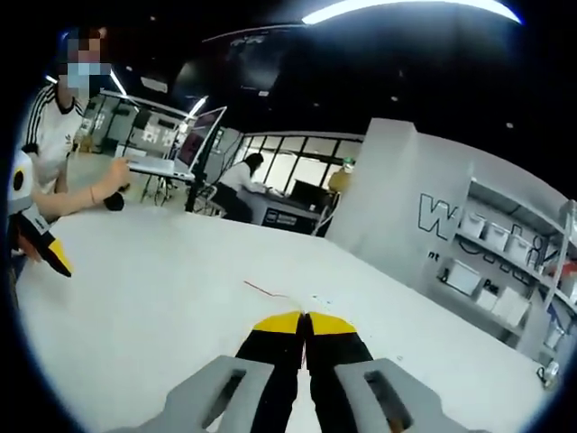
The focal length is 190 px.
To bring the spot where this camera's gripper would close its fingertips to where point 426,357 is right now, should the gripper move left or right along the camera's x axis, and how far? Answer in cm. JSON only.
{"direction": "right", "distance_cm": 26.4}

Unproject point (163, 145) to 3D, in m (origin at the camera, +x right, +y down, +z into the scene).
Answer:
(-3.962, -2.293, 4.170)

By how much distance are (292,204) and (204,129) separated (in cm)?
202.9

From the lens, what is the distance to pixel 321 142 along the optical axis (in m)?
4.143

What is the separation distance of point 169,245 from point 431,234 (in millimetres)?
2618

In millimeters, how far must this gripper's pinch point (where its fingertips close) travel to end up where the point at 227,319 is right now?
180

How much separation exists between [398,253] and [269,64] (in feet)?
8.234

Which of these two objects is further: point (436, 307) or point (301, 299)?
point (436, 307)

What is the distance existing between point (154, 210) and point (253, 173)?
1974 mm

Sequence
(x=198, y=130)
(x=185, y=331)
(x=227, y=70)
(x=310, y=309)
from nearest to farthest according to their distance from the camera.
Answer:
(x=185, y=331)
(x=310, y=309)
(x=227, y=70)
(x=198, y=130)

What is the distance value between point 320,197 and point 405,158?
4.493ft

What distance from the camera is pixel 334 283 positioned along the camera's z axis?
535 millimetres

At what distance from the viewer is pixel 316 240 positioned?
3.448ft

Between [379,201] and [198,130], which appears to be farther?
[379,201]

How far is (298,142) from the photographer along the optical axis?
180.60 inches

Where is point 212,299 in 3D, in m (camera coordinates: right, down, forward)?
(-0.138, 0.120, 0.264)

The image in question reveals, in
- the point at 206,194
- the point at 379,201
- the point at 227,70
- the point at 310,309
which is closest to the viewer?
the point at 310,309

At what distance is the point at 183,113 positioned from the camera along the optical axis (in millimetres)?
4214

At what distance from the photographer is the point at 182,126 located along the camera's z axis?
4431mm

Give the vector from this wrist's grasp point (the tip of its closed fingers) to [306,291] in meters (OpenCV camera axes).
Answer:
(0.006, 0.102, 0.298)

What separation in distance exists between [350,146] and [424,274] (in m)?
2.846

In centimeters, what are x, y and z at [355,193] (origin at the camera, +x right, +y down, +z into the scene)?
(81.0, -44.5, 265.4)

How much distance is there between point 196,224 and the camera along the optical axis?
0.543m

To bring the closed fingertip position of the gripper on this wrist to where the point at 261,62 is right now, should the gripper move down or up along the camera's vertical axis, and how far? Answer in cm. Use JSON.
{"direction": "up", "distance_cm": 56.5}

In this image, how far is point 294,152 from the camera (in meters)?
4.635

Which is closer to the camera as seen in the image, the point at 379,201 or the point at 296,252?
the point at 296,252

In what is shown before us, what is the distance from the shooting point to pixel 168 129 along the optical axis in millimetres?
4101
